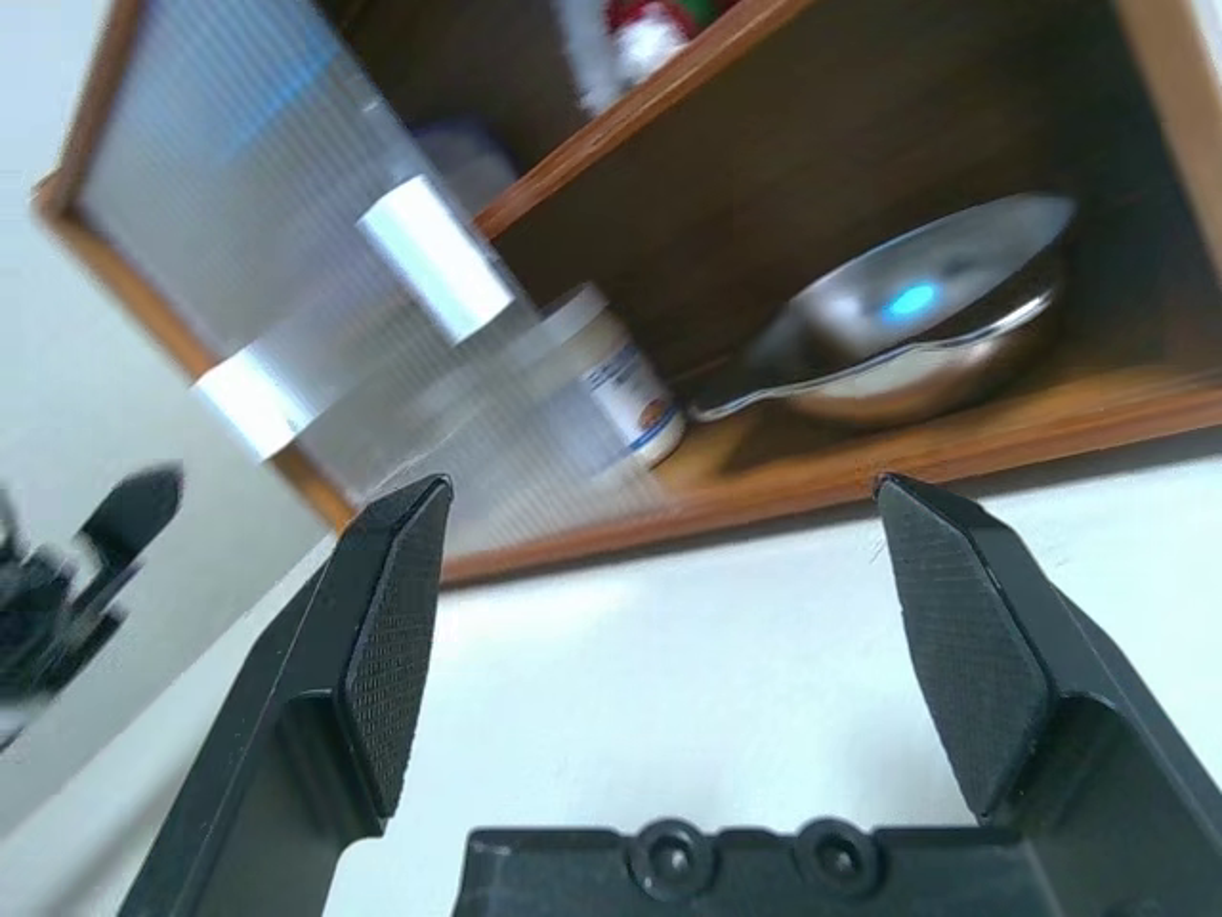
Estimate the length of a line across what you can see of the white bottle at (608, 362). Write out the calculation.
Physical size ≈ 9.5 cm
Endpoints: (566, 301), (671, 452)
Size in the image = sqrt((671 - 566)^2 + (452 - 301)^2) = 184 px
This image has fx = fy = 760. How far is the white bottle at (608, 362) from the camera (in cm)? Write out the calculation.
Distance from the camera = focal length * physical size / size in the image = 760 * 9.5 / 184 = 39.2 cm
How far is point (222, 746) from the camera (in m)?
0.064
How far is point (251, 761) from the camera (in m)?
0.063
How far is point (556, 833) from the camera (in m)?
0.066
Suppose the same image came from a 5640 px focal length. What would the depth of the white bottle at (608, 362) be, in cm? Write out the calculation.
Distance from the camera = focal length * physical size / size in the image = 5640 * 9.5 / 184 = 291.2 cm
